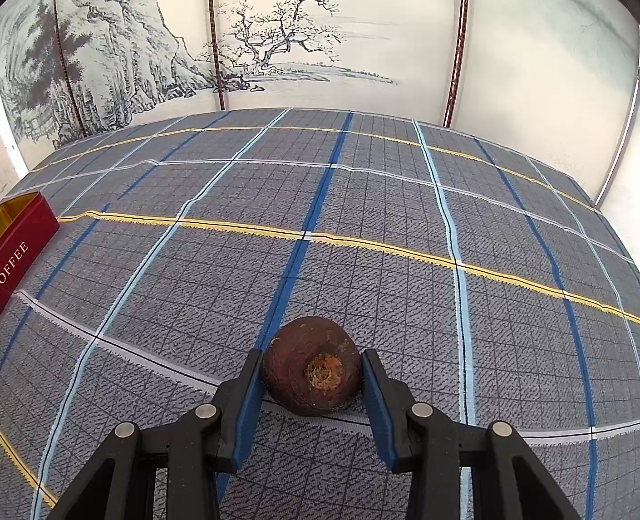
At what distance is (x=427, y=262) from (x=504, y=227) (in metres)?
0.105

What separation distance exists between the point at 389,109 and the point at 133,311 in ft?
1.802

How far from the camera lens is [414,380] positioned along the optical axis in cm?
11.7

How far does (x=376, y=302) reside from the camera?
0.149m

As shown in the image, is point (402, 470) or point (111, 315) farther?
point (111, 315)

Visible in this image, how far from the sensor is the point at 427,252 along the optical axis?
0.178m

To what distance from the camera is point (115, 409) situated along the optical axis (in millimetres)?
97

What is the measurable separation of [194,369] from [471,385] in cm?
13.8

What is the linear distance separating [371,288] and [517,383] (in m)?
0.102

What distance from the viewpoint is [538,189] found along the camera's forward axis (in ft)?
0.915

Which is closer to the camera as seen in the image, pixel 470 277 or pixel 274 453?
pixel 274 453

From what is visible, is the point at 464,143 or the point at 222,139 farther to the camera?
the point at 464,143

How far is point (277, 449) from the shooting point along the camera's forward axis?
94mm

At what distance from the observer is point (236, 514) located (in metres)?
0.072

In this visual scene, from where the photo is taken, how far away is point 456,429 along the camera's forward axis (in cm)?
6.1

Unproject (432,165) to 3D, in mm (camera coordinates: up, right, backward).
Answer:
(106, 123, -279)

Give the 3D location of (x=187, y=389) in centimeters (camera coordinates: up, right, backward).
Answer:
(-6.0, -6.3, -11.1)
